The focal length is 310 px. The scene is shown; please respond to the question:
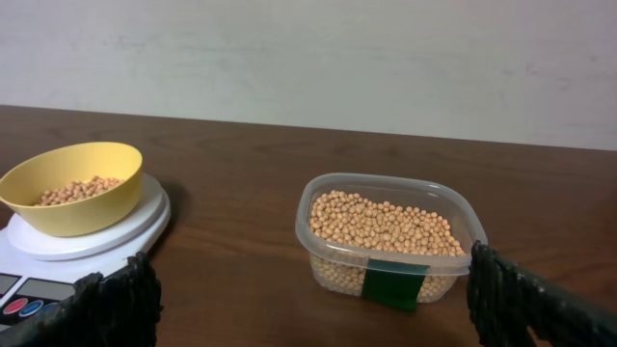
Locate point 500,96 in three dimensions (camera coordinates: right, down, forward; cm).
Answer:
(34.2, -13.1, 54.2)

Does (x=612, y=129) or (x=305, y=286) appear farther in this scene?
(x=612, y=129)

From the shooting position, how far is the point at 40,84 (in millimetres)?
639

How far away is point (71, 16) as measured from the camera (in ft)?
1.85

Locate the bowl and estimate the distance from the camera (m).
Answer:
[73,188], 0.327 m

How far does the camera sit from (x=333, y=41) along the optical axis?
1.738 feet

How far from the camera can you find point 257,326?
26.1 centimetres

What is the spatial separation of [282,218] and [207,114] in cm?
34.6

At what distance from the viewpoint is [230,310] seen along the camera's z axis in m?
0.27

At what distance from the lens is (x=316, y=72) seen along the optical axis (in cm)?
56.0

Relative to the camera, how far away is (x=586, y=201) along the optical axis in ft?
1.39

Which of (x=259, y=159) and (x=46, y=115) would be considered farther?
(x=46, y=115)

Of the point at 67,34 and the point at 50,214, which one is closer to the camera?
the point at 50,214

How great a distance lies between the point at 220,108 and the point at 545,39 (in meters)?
0.57

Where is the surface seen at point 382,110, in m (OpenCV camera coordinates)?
(0.143, -0.114, 0.581)

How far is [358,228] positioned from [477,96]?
40.6 cm

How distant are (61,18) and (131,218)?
493mm

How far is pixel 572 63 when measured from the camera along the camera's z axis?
1.651 ft
